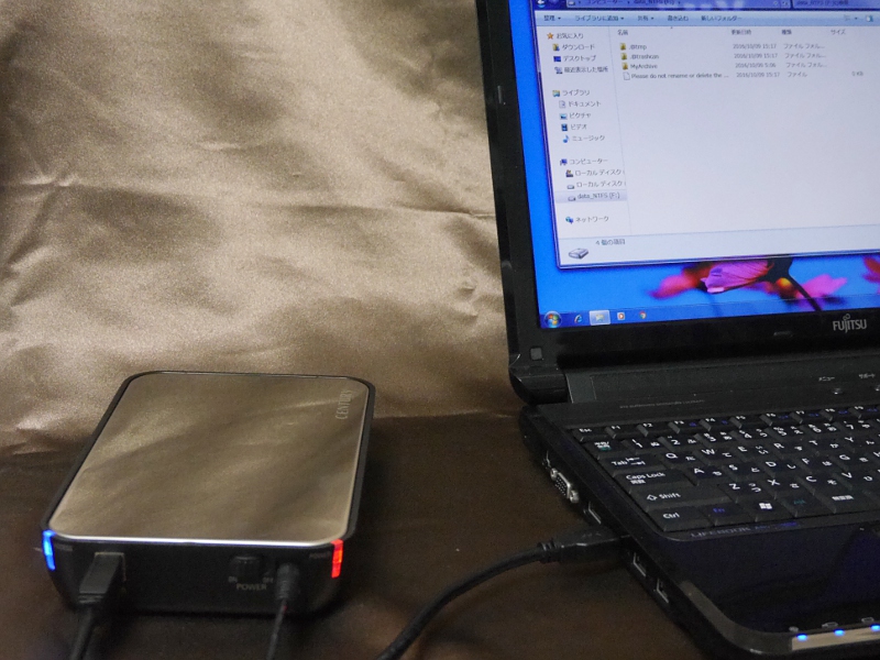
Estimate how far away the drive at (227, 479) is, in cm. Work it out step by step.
Opposite edges: (41, 527), (356, 524)
Physical size ≈ 14.8 cm
Size in pixels = √((356 - 41)² + (527 - 524)²) = 315 px
Focal length ≈ 1370 px
Depth = focal length × physical size / size in pixels = 1370 × 14.8 / 315 = 64.4 cm
